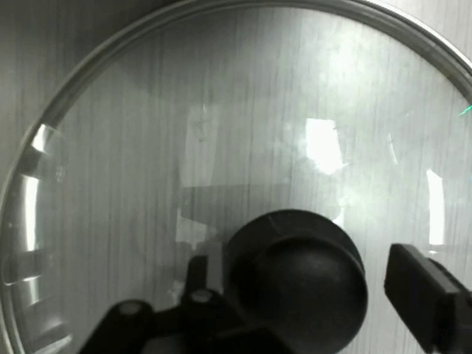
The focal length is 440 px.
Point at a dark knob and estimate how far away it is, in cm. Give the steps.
Pixel: (303, 296)
Opposite edges: (236, 235), (363, 321)
Size in pixels = sqrt((363 - 236)**2 + (321 - 235)**2) = 153 px
Physical size ~ 5.8 cm
Depth = focal length * physical size / size in pixels = 440 * 5.8 / 153 = 16.7 cm
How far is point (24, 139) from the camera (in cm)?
20.0
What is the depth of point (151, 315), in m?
0.12
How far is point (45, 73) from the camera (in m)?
0.20
